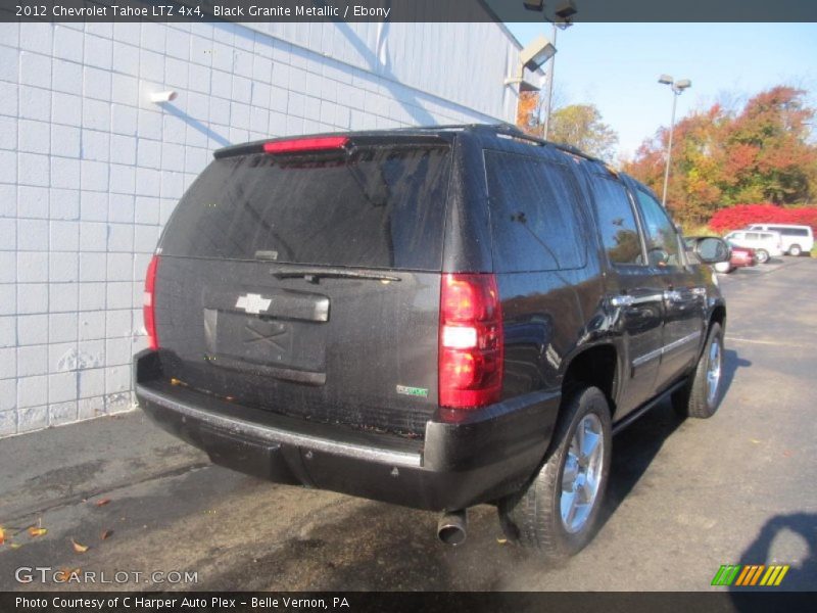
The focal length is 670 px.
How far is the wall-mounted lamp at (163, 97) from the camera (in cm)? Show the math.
Edge pixels: (149, 99), (177, 95)
Real size ~ 21.9 cm
Size in the image = sqrt((177 - 149)**2 + (99 - 95)**2) = 28 px
Distance = focal length * real size / size in the image = 670 * 21.9 / 28 = 524.0 cm
